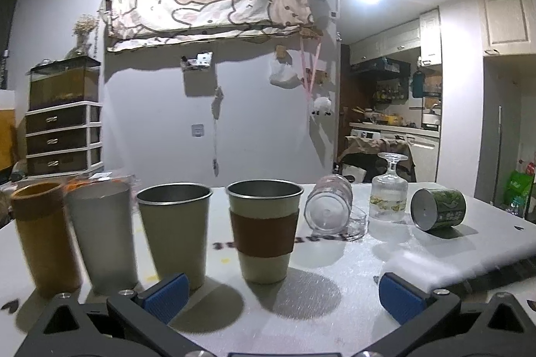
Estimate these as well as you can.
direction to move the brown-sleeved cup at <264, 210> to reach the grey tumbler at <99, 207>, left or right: left
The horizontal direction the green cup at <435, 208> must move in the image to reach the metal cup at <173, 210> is left.
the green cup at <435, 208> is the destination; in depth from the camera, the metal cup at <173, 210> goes farther
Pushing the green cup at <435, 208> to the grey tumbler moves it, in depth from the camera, closer
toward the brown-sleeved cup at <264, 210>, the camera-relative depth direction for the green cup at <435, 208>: closer
